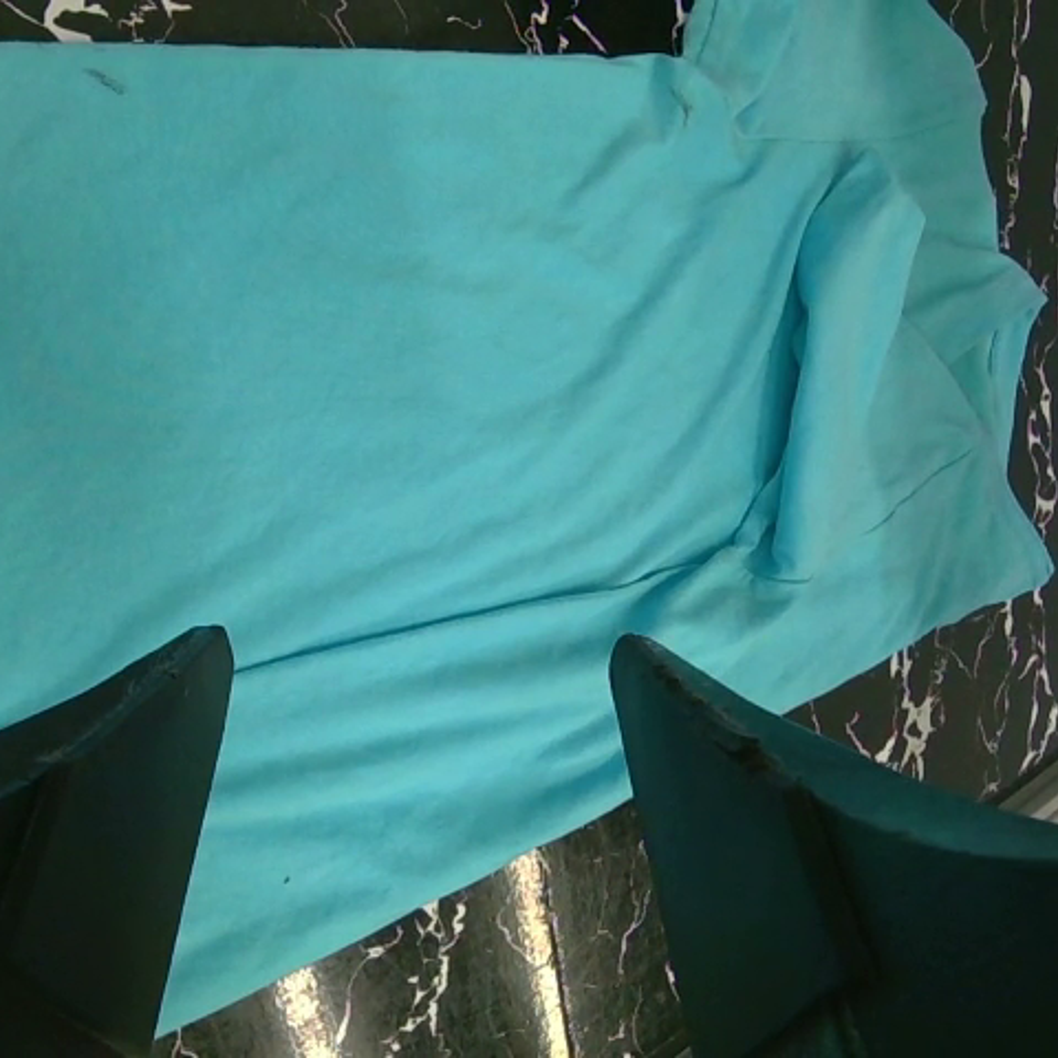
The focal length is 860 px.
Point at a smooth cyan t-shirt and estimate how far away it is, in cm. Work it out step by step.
Pixel: (430, 373)
Opposite edges: (363, 53), (394, 918)
Size in the image = √((394 - 363)² + (918 - 53)²) = 866 px
True size ≈ 30.1 cm
Distance = focal length · true size / size in the image = 860 · 30.1 / 866 = 29.9 cm
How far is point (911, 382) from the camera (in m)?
0.433
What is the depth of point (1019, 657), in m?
0.544
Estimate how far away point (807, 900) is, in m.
0.075
